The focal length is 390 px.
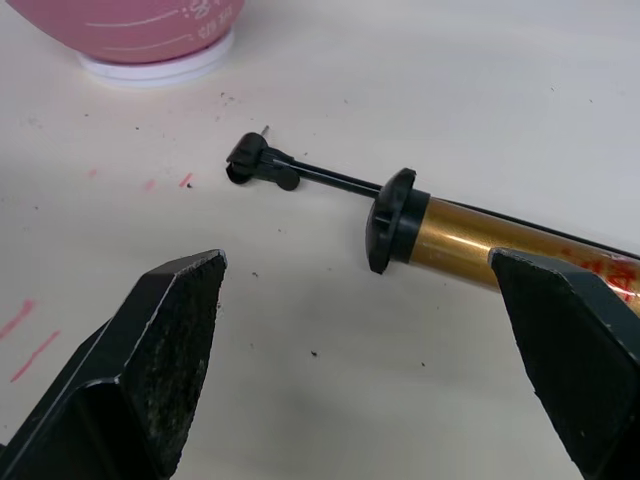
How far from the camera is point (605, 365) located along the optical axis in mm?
61

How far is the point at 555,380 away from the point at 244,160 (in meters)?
0.17

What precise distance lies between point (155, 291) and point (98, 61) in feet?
0.91

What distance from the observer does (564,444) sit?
0.235 ft

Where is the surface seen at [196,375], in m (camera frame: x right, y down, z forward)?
(-0.026, 0.028, 0.079)

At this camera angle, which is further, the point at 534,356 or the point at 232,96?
the point at 232,96

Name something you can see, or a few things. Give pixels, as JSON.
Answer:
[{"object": "needle", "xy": [265, 131]}]

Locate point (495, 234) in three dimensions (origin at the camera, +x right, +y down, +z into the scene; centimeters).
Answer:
(7.1, -0.2, 15.7)

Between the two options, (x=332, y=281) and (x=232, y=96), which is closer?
(x=332, y=281)

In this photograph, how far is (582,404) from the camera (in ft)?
0.22

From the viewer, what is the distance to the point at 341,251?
0.18m

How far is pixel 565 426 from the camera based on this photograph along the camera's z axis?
0.233 feet

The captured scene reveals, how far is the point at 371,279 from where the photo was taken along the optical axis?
17.4 centimetres

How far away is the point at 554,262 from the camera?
8.3 cm

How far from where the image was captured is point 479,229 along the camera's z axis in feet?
0.52

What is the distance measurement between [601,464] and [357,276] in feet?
0.39

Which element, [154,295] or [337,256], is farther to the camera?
[337,256]
